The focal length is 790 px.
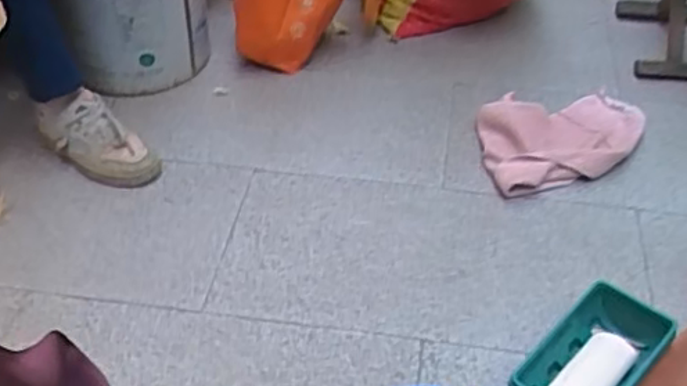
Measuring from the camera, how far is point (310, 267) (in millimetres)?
1131

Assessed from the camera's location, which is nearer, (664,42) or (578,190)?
(578,190)

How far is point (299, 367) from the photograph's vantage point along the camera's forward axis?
3.351ft

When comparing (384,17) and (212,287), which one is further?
(384,17)

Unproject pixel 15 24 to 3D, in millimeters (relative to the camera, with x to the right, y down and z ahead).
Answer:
(-577, -298, 1386)

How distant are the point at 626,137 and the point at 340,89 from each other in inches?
20.21

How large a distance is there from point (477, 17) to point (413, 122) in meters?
0.384

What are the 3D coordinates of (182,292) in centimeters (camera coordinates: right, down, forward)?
(-22.5, 13.9, 109.5)

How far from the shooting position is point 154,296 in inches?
43.56

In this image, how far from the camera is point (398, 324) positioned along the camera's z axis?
1060 millimetres

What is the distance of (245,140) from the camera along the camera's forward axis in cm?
132.2

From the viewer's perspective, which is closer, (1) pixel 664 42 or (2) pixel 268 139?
(2) pixel 268 139

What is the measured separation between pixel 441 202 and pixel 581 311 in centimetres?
29.1

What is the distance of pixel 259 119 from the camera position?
137.7cm

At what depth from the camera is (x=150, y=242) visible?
46.22 inches

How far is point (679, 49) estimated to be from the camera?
1557 mm

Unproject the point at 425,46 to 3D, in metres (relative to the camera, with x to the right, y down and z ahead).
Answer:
(0.167, -0.297, 1.592)

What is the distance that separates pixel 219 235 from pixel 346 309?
23.0 cm

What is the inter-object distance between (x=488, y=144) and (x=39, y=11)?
2.625ft

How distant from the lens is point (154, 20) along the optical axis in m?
1.351

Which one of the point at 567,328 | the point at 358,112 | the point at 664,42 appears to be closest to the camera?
the point at 567,328

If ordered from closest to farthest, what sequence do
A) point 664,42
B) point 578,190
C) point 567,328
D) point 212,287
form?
point 567,328, point 212,287, point 578,190, point 664,42

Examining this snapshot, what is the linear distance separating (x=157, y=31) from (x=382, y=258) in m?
0.579
